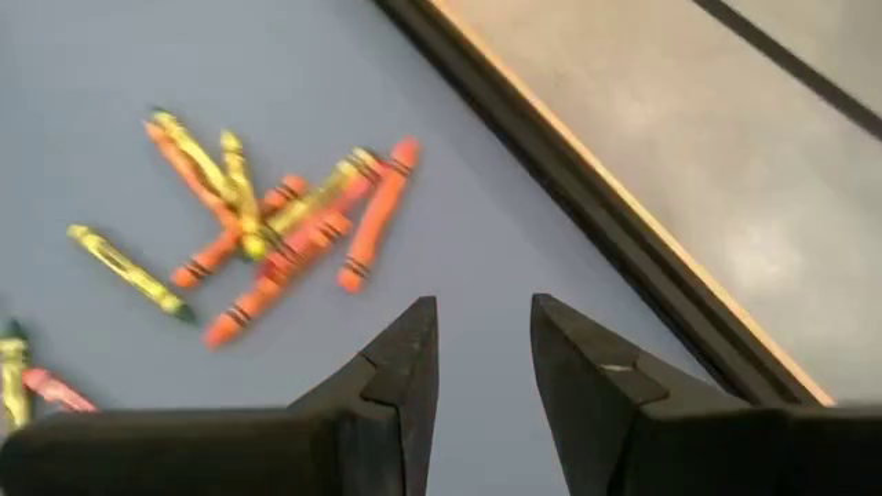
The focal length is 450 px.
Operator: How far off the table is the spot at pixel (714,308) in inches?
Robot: 0.6 inches
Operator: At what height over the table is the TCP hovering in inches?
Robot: 4.5 inches
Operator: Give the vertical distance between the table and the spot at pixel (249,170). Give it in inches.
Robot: 0.0 inches
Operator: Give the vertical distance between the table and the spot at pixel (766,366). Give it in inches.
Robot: 0.6 inches
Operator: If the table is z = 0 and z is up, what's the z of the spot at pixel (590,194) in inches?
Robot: 0.6 inches
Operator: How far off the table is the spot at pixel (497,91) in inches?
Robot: 0.6 inches
